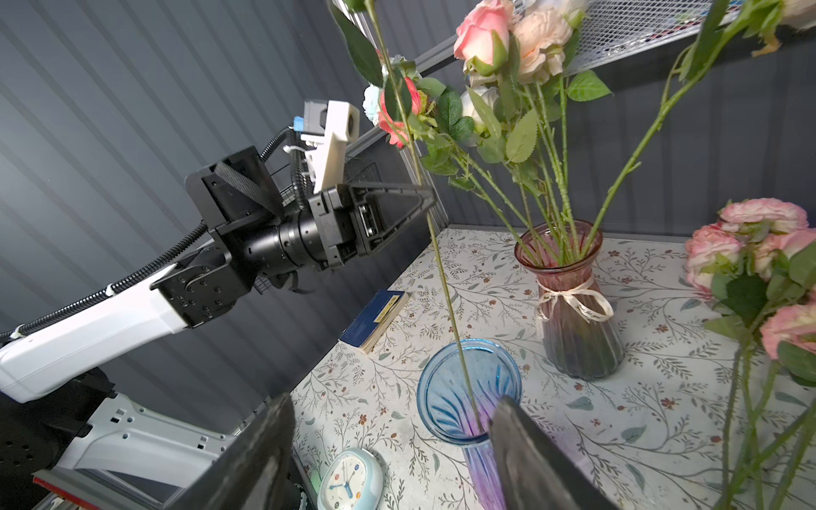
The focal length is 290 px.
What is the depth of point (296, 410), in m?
0.665
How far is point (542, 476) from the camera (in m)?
0.066
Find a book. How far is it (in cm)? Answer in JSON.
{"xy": [361, 335], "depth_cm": 74.0}
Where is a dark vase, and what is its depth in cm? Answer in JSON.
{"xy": [582, 344], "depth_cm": 38.9}
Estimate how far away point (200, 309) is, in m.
0.287
